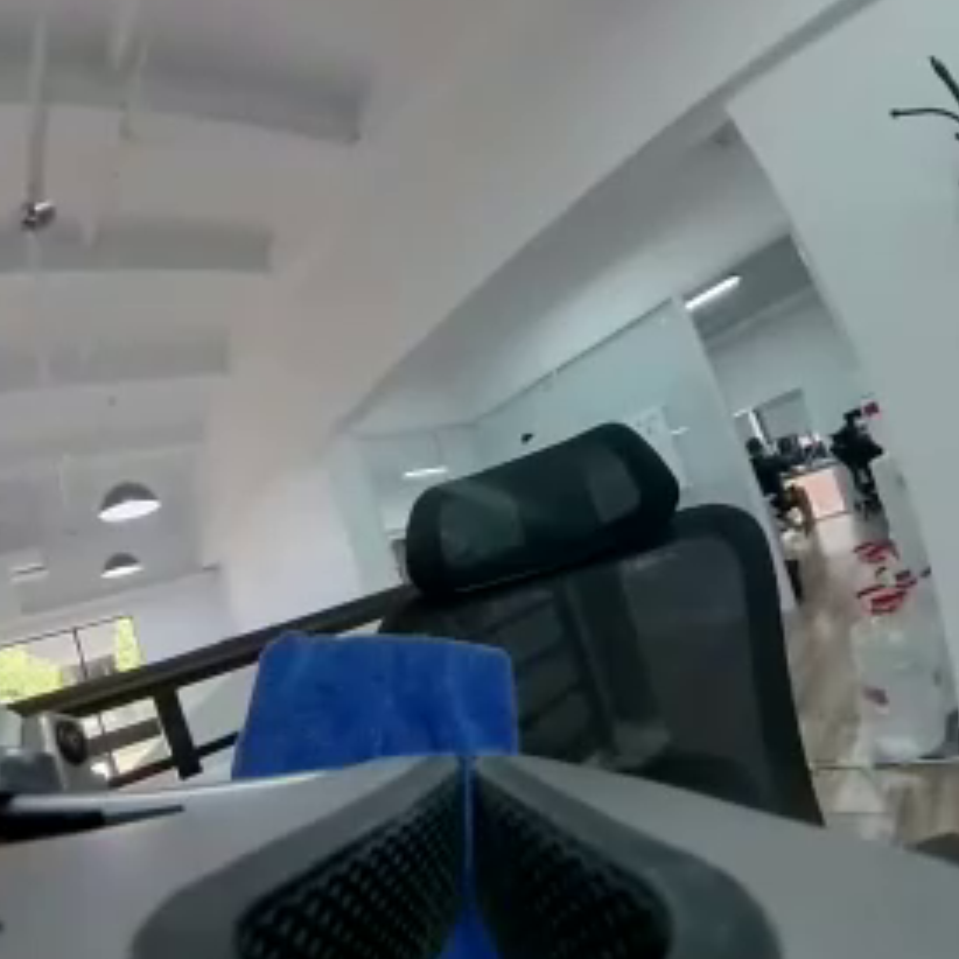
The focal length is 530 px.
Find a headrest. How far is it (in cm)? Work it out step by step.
Location: (600, 495)
Endpoints: (409, 545), (669, 474)
Apparent span = sqrt((669 - 409)^2 + (545 - 474)^2) = 270 px
Actual span: about 34.0 cm
Depth = focal length * actual span / apparent span = 530 * 34.0 / 270 = 66.7 cm
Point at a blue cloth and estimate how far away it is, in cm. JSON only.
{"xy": [358, 701], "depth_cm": 16.4}
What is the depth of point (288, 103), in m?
2.448
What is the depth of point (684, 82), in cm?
139.0
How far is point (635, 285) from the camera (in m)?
3.680
